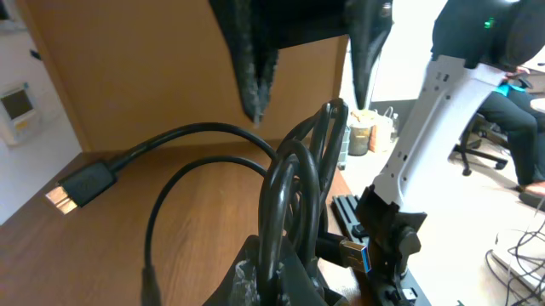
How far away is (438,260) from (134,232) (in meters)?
1.584

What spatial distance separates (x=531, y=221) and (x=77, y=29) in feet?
8.251

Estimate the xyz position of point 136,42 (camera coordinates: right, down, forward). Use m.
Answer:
(-0.381, -0.312, 0.766)

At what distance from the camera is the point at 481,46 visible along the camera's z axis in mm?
274

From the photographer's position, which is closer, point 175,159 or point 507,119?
point 175,159

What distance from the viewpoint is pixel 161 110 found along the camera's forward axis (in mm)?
872

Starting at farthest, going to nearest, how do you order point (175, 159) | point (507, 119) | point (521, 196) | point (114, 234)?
point (521, 196)
point (507, 119)
point (175, 159)
point (114, 234)

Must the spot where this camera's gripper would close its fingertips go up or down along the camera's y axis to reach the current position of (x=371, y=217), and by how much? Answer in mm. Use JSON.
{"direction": "down", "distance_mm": 59}

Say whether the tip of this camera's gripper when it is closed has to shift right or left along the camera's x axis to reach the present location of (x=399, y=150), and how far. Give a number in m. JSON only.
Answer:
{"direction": "right", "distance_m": 0.168}

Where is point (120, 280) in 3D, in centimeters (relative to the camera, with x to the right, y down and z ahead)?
(-26.6, 22.2, 47.8)

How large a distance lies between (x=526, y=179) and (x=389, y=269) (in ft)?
6.884

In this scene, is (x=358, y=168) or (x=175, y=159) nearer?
(x=175, y=159)

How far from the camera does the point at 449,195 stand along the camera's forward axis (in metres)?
1.995

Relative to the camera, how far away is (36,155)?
28.42 inches

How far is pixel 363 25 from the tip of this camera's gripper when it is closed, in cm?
10.1

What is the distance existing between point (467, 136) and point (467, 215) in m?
1.143

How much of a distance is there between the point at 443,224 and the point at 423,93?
1.764m

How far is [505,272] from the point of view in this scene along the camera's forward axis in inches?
56.33

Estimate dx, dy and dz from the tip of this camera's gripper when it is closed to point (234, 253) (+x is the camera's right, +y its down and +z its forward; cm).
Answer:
(-7.2, 15.7, 42.9)

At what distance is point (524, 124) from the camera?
164.8 centimetres

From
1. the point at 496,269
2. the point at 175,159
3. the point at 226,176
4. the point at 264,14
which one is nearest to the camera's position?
the point at 264,14

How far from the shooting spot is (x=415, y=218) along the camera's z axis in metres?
0.381

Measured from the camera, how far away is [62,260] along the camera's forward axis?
0.521 meters

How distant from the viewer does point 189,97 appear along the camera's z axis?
856 mm

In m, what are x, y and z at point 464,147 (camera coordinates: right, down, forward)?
(1.706, -0.055, 2.444)

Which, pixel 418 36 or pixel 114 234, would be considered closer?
pixel 114 234

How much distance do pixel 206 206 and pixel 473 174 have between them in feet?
7.788
